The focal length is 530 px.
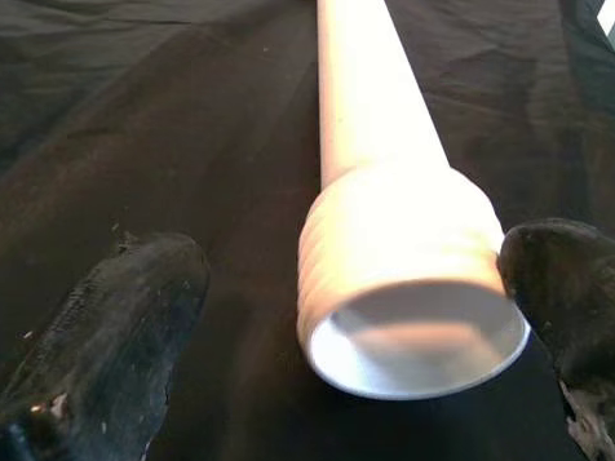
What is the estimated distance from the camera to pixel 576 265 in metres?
0.076

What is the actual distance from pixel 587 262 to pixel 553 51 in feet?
0.733

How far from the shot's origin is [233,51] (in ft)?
0.751

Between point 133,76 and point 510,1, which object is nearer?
point 133,76

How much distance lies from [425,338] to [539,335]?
0.024m

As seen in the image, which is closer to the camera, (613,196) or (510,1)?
(613,196)

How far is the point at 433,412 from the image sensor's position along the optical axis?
4.62 inches

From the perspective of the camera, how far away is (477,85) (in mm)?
229

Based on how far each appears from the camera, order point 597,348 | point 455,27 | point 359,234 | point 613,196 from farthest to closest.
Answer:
point 455,27
point 613,196
point 359,234
point 597,348

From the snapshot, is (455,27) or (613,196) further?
(455,27)

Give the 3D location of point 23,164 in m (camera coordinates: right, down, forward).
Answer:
(-0.091, -0.021, 0.166)

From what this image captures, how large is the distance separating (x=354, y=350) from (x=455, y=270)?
27mm

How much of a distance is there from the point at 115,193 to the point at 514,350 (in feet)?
0.401

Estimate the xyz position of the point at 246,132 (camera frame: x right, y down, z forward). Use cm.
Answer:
(-2.3, -3.7, 19.2)

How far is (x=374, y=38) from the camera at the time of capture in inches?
6.88

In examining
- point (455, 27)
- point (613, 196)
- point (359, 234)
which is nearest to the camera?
point (359, 234)

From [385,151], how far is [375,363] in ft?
0.169

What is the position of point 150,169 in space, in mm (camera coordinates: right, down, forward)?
(-52, -20, 172)

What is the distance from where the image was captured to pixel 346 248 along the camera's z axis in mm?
101

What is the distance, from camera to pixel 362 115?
143mm

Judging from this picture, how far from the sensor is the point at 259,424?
114 millimetres

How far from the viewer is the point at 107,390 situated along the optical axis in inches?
2.55

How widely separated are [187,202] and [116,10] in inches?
5.45
